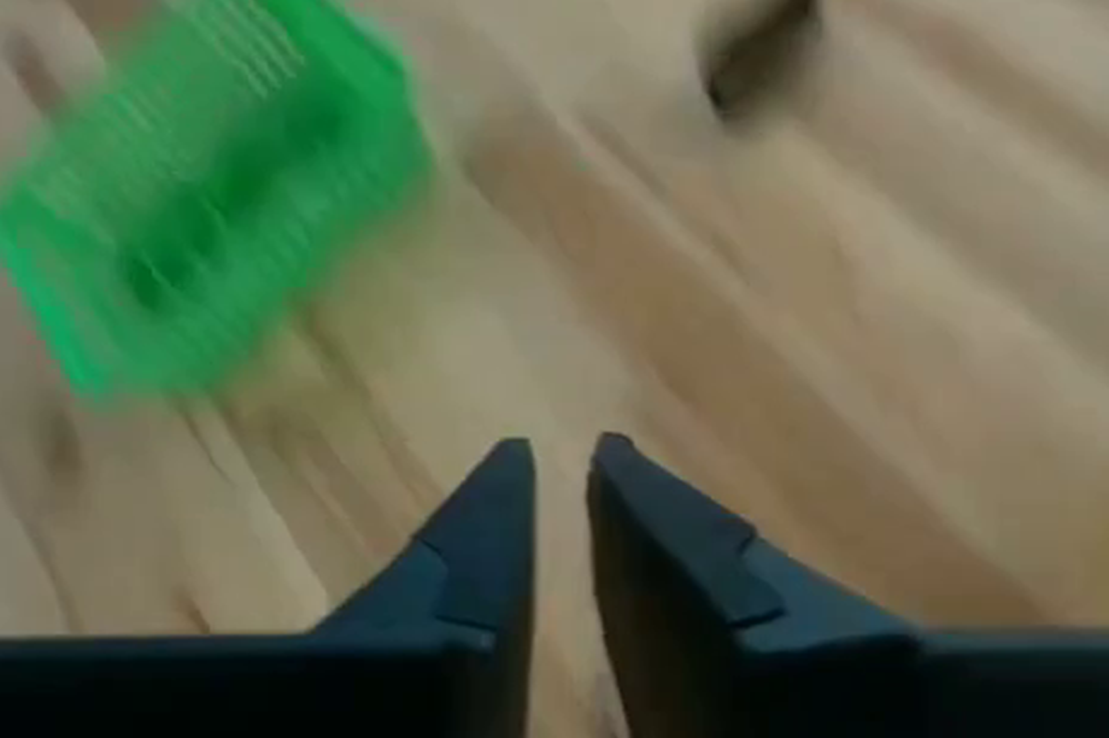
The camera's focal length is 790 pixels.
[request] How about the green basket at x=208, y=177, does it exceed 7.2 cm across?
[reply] Yep
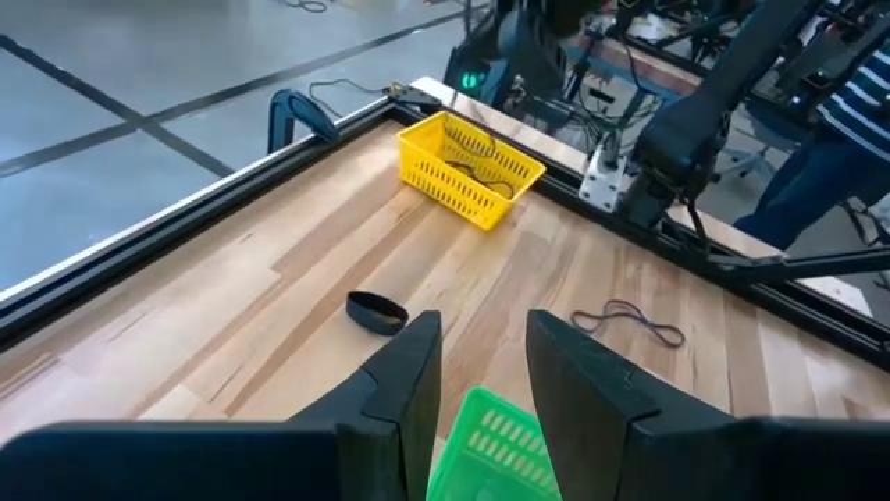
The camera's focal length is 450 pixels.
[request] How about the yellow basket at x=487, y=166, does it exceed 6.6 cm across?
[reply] Yep
